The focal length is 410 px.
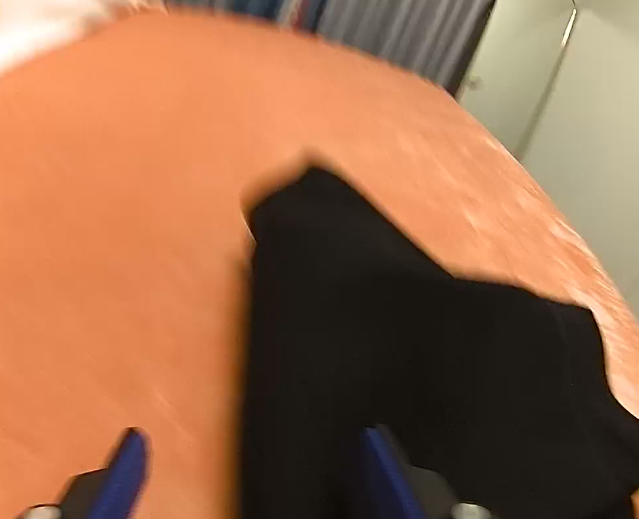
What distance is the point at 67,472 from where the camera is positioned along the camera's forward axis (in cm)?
13.8

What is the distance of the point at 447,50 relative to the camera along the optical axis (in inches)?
70.93

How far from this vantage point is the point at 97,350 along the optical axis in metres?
0.196

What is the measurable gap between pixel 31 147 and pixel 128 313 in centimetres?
26.7

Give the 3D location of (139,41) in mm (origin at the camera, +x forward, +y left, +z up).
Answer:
(799, 389, 537)

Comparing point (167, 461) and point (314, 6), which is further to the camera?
point (314, 6)

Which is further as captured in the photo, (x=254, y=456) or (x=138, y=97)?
(x=138, y=97)

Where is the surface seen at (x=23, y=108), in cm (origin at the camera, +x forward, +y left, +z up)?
(40.8, 36.9, 22.2)

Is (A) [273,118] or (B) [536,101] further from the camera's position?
(B) [536,101]

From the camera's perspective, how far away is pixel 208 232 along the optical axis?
12.32 inches

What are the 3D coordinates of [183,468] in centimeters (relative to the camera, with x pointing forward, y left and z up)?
(16.4, 6.2, -9.6)

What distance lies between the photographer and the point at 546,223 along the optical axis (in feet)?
2.283

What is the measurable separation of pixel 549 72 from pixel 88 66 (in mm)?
2222

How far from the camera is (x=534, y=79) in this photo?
6.435 feet

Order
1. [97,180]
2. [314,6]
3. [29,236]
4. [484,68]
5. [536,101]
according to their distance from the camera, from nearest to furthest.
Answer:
[29,236] < [97,180] < [314,6] < [536,101] < [484,68]

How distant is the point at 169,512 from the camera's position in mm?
144

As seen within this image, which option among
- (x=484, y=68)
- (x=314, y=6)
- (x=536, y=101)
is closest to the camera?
(x=314, y=6)

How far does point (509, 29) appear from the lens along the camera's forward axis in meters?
2.201

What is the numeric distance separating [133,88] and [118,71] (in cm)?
10.0

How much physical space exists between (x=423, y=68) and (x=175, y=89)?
1.645 m

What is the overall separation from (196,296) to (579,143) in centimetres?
200.0

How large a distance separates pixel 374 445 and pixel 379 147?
57.0cm

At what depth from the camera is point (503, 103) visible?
221.9 cm
